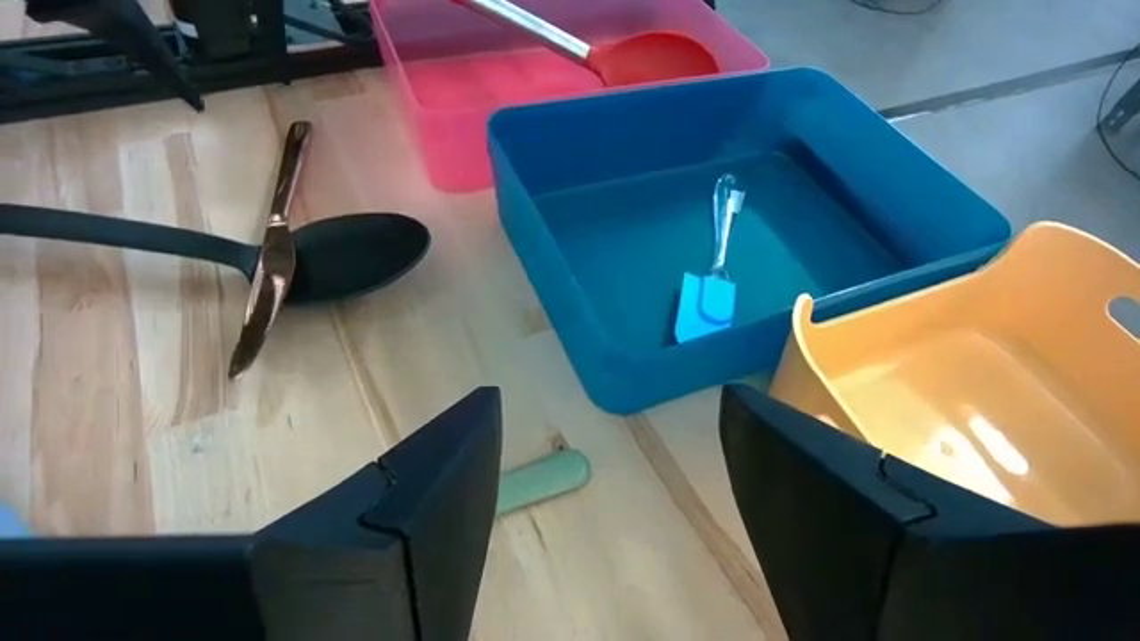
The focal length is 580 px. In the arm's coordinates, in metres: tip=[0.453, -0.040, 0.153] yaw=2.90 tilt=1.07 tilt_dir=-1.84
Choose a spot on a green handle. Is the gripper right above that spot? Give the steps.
Green handle: at (540, 479)
Spot straight below the gripper: (574, 624)
Offset right in the picture ≈ -0.015 m
Offset up in the picture ≈ 0.057 m
Picture right, in the arm's axes = (cos(yaw), sin(yaw)) = (cos(2.90), sin(2.90)) = (-0.971, 0.239)
Picture up, in the arm's axes = (-sin(yaw), cos(yaw)) = (-0.239, -0.971)
Move = offset right × picture right + offset up × picture up = -0.015 × (-0.971, 0.239) + 0.057 × (-0.239, -0.971) = (0.001, -0.059) m
New position = tip + move = (0.453, -0.040) + (0.001, -0.059) = (0.454, -0.099) m
Length of the move = √(0.001² + (-0.059)²) = 0.059 m
Lined up (within 0.02 m)? 0.059 ≥ 0.02, so no
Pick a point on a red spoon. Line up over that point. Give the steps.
Red spoon: at (651, 52)
Spot straight below the gripper: (574, 624)
Offset right in the picture ≈ 0.064 m
Offset up in the picture ≈ 0.408 m
Picture right, in the arm's axes = (cos(yaw), sin(yaw)) = (cos(2.90), sin(2.90)) = (-0.971, 0.239)
Picture up, in the arm's axes = (-sin(yaw), cos(yaw)) = (-0.239, -0.971)
Move = offset right × picture right + offset up × picture up = 0.064 × (-0.971, 0.239) + 0.408 × (-0.239, -0.971) = (-0.160, -0.381) m
New position = tip + move = (0.453, -0.040) + (-0.160, -0.381) = (0.293, -0.421) m
Length of the move = √((-0.160)² + (-0.381)²) = 0.413 m
Already lined up (within 0.02 m)? 0.413 ≥ 0.02, so no
